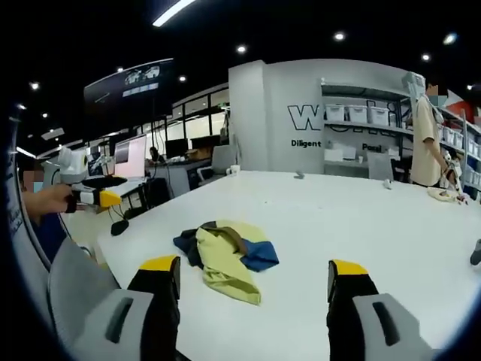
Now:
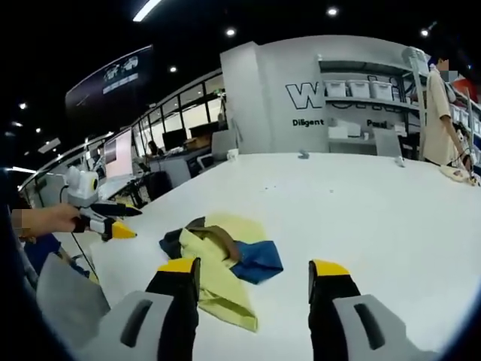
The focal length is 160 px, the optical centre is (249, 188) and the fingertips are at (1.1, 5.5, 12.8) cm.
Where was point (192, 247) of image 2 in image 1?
[207, 242]
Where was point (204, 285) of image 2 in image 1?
[218, 270]
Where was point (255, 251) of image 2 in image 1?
[257, 248]
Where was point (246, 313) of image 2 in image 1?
[252, 291]
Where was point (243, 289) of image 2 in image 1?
[250, 275]
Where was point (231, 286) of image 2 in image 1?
[241, 272]
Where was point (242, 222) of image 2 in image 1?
[246, 226]
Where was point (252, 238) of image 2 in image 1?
[255, 238]
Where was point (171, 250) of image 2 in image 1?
[187, 245]
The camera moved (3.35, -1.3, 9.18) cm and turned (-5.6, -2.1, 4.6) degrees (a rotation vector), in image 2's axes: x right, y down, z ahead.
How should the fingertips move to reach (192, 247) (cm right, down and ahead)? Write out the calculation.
In image 1: (207, 242)
Lens distortion: too large to triangulate
Depth by eye ~ 26.4 cm
Right of the camera ~ -10.5 cm
Down from the camera ~ 10.7 cm
Offset = (right, down, depth) - fingertips = (-10.5, 10.7, 26.4) - (1.1, 5.5, 12.8) = (-11.6, 5.2, 13.6) cm
Would the fingertips close on that exact spot? no
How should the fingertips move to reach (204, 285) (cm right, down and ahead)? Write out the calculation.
In image 1: (218, 270)
Lens distortion: too large to triangulate
Depth by eye ~ 20.5 cm
Right of the camera ~ -7.0 cm
Down from the camera ~ 14.9 cm
Offset = (right, down, depth) - fingertips = (-7.0, 14.9, 20.5) - (1.1, 5.5, 12.8) = (-8.1, 9.4, 7.7) cm
Would the fingertips close on that exact spot? no
